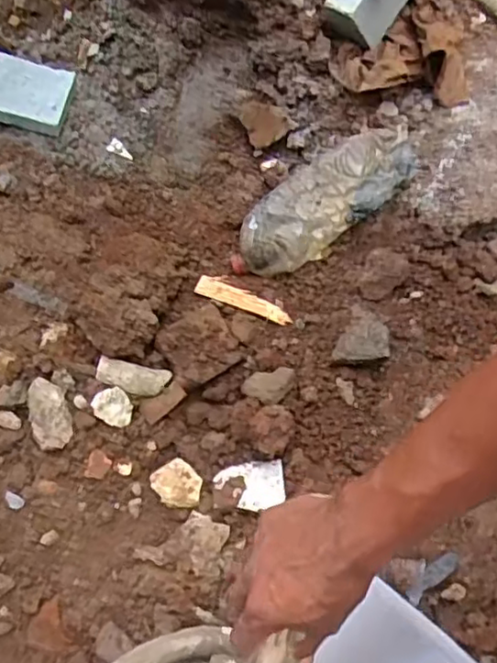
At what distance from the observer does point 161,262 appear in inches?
35.39

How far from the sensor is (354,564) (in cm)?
43.0

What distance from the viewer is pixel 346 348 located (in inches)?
34.24

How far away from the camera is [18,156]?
1055 millimetres

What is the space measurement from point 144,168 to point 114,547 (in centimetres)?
57.7

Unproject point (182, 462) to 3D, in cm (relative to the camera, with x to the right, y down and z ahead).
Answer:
(-8.5, 17.0, 86.2)

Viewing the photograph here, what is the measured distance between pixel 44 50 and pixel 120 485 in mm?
763

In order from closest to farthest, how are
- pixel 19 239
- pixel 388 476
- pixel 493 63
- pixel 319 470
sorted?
pixel 388 476
pixel 319 470
pixel 19 239
pixel 493 63

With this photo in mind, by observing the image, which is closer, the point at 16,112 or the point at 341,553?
the point at 341,553

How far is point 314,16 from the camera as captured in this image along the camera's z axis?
3.494 feet

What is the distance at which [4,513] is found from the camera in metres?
0.832

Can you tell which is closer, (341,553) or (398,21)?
(341,553)

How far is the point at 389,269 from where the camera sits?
926mm

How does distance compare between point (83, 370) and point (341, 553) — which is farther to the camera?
point (83, 370)

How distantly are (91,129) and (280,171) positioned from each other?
348mm

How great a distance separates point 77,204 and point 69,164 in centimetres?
8.9

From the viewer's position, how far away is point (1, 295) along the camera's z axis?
0.953 metres

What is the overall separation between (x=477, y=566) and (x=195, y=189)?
67.1cm

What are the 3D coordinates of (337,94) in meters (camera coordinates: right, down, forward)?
(0.143, -0.379, 1.022)

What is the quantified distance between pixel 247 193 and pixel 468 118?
388 millimetres

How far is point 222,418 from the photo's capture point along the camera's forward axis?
89.9 cm

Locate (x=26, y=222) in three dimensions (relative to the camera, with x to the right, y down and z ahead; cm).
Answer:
(-34.3, -16.9, 100.2)

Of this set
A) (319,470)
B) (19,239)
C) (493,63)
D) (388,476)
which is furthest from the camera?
(493,63)
